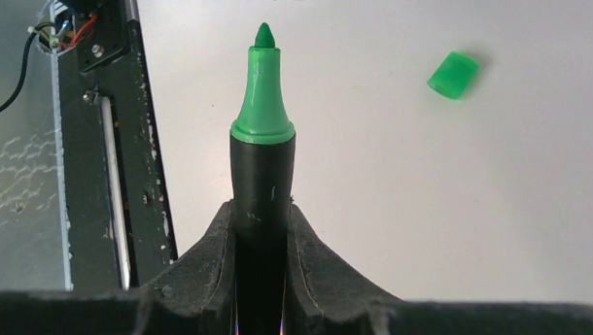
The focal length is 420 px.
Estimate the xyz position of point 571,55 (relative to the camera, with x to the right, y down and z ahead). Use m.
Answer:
(0.196, -0.080, 0.311)

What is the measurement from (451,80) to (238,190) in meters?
0.265

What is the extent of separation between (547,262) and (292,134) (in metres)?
0.254

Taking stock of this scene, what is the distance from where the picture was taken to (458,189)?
31.3 centimetres

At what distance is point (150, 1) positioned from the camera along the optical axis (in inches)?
18.68

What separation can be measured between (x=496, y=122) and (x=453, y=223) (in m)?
0.081

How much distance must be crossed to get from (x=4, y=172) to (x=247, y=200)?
50.3 centimetres

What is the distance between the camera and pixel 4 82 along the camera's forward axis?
0.521 meters

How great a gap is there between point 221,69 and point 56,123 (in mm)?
216

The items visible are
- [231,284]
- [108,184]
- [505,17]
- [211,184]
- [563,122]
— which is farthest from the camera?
[108,184]

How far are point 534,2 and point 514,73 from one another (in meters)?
0.060

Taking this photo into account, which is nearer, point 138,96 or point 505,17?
point 505,17

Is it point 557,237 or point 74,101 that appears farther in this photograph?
point 74,101

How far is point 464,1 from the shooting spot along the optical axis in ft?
1.141

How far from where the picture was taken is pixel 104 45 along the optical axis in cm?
46.6

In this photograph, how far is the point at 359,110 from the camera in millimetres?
354

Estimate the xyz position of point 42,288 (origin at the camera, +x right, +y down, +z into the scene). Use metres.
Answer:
(-0.263, 0.126, 0.413)

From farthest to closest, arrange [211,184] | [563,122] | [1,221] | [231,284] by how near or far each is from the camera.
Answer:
[1,221], [211,184], [563,122], [231,284]

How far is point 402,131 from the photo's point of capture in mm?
337

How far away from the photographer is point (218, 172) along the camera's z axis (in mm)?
384

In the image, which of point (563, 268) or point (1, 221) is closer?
point (563, 268)

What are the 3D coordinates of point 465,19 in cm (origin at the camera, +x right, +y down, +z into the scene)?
(13.5, -11.9, 34.3)

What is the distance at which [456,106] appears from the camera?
12.94 inches
